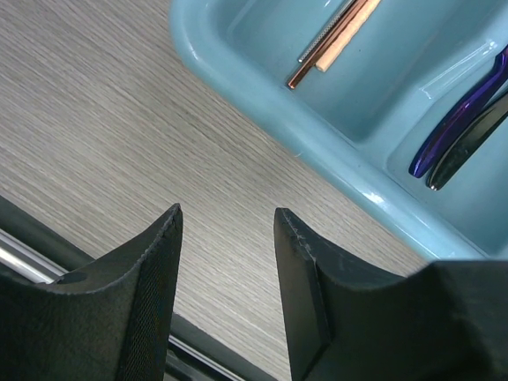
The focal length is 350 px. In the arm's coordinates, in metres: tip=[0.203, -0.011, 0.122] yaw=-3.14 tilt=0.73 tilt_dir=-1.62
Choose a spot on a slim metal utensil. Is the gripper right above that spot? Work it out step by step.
Slim metal utensil: pixel (499, 109)
Going straight down, the gripper lands at: (225, 173)
Offset right in the image ≈ 0.198 m
Offset up in the image ≈ 0.048 m
Image right, in the arm's axes = (cos(yaw), sin(yaw)) = (cos(-3.14), sin(-3.14)) = (-1.000, -0.002)
Image up, in the arm's axes = (-sin(yaw), cos(yaw)) = (0.002, -1.000)
Move = offset right × image right + offset up × image up = 0.198 × (-1.000, -0.002) + 0.048 × (0.002, -1.000) = (-0.198, -0.048) m
Target = tip + move = (0.203, -0.011) + (-0.198, -0.048) = (0.005, -0.059) m
Distance to move = √((-0.198)² + (-0.048)²) = 0.204 m
Lined up (within 0.02 m)? 0.204 ≥ 0.02, so no
